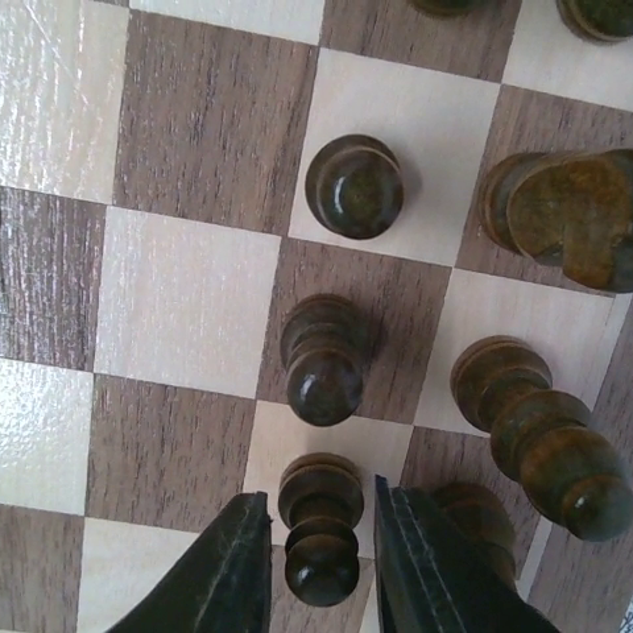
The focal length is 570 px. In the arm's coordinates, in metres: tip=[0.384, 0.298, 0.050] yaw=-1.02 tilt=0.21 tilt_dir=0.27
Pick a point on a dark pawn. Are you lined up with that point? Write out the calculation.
Dark pawn: at (322, 491)
Where the gripper would land: (334, 522)
Error right in the image ≈ -0.002 m
Error up in the image ≈ 0.004 m
Image right, in the arm's axes = (cos(yaw), sin(yaw)) = (cos(-1.02), sin(-1.02)) = (0.523, -0.852)
Image up, in the arm's axes = (-sin(yaw), cos(yaw)) = (0.852, 0.523)
Move = error right × image right + error up × image up = -0.002 × (0.523, -0.852) + 0.004 × (0.852, 0.523) = (0.002, 0.004) m
Goal = tip + move = (0.384, 0.298) + (0.002, 0.004) = (0.386, 0.302) m
Length of the move = √(0.002² + 0.004²) = 0.004 m
Lined up (within 0.02 m)? 0.004 < 0.02, so yes
